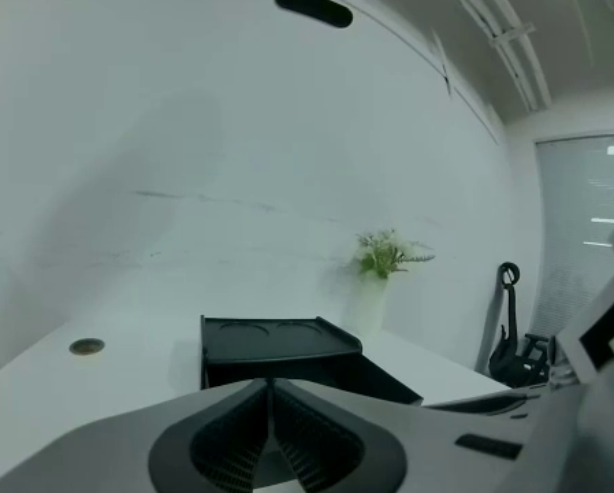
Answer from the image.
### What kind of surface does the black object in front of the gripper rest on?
It rests on a plain white tabletop.

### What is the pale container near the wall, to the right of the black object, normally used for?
Holding flowers or plants

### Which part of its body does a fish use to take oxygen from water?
A fish uses its gills to take oxygen from water.

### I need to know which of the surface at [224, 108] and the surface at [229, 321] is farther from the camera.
the surface at [224, 108]

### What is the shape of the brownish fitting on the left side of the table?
Round, appearing oval at an angle

